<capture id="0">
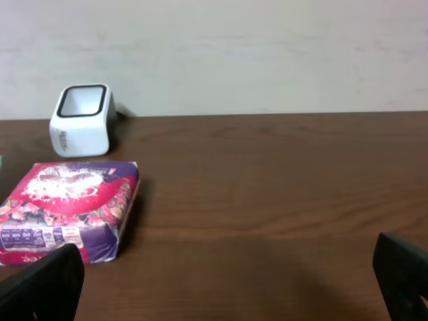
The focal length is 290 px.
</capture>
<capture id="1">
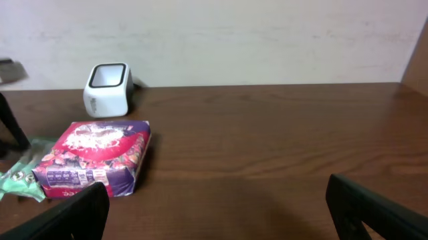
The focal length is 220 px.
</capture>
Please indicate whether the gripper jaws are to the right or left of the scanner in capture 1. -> right
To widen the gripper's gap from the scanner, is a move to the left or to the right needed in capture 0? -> right
